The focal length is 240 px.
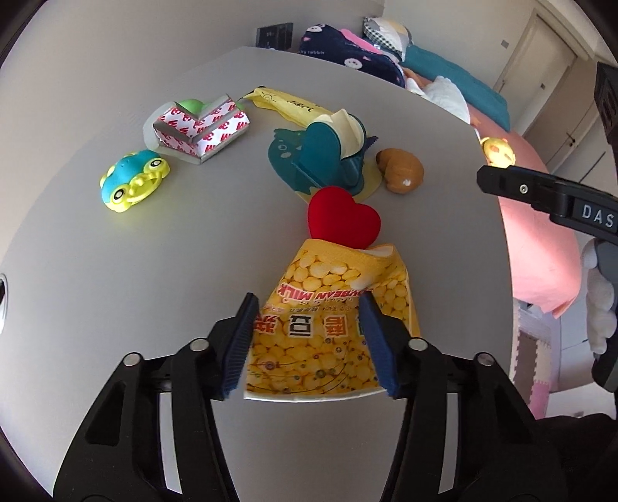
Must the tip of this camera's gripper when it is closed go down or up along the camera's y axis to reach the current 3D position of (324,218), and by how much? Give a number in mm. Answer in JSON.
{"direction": "up", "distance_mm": 51}

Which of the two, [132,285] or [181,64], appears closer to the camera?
[132,285]

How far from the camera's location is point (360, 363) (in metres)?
0.10

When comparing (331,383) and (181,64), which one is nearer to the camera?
(331,383)

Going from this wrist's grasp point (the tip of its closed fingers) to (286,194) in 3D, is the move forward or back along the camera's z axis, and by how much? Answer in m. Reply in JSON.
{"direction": "forward", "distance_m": 0.041}

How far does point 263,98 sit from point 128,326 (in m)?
0.23

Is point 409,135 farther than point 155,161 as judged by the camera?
Yes

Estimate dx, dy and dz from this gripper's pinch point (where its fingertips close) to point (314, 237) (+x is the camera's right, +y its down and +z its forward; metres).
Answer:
(0.003, -0.040, 0.009)

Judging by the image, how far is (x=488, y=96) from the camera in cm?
123.0

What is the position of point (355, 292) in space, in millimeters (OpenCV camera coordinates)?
(22, 23, 115)

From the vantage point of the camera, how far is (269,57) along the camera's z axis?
1.061 feet

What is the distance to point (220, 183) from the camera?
16.6 cm

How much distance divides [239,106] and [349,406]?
0.937 feet

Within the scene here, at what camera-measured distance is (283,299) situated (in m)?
0.11

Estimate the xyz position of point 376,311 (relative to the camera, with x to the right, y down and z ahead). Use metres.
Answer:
(0.028, 0.027, 0.096)

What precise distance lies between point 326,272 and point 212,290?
6.9 centimetres

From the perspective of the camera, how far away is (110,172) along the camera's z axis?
0.412ft

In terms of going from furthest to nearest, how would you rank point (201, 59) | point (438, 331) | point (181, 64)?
point (201, 59) > point (181, 64) > point (438, 331)

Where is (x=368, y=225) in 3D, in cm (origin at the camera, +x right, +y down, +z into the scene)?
(3.5, -1.2, 14.2)

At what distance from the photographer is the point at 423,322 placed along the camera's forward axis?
142 mm

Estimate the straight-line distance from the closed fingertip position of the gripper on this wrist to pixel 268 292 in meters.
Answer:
0.03

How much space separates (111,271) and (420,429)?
0.18 meters

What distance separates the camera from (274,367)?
0.10 m

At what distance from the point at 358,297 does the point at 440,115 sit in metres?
0.38

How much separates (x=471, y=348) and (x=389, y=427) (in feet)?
0.28

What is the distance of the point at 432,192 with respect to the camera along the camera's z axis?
0.21 meters

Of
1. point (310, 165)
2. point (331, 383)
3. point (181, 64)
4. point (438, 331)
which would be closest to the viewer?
point (331, 383)
